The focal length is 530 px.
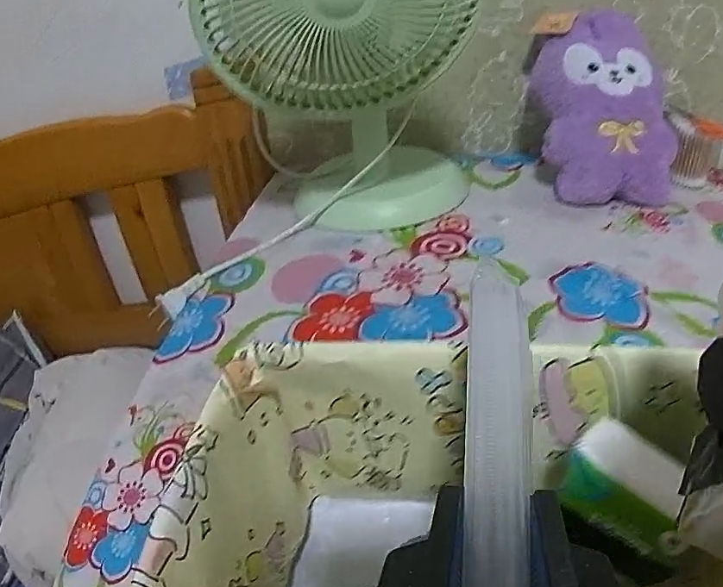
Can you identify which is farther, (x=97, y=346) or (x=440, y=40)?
(x=97, y=346)

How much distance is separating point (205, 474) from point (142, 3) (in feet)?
1.977

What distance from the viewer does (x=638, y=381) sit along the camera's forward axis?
170mm

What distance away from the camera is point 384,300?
386 millimetres

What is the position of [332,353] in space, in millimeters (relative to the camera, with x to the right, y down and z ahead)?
(-11, 22, 192)

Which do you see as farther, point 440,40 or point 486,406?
point 440,40

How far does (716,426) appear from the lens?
0.277 feet

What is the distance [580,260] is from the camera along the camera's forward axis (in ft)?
1.304

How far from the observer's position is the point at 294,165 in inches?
25.34

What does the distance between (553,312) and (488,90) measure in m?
0.333

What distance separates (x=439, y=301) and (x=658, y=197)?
0.870 ft

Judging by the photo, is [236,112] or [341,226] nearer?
[341,226]

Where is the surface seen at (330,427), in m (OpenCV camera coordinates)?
(-0.013, 0.053, 0.209)

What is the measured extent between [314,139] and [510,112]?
0.232 meters

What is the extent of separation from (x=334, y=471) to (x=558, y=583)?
160 mm

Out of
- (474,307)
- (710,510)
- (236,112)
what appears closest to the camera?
(710,510)

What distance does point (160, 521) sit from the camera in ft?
0.457

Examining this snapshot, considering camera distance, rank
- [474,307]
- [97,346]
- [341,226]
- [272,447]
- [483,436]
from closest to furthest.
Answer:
[483,436] < [474,307] < [272,447] < [341,226] < [97,346]

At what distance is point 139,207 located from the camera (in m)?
0.668

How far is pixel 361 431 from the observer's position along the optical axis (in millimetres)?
207

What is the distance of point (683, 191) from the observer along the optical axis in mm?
489

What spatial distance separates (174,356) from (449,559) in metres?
0.321

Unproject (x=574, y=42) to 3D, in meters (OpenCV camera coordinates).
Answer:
(0.196, -0.260, 0.462)
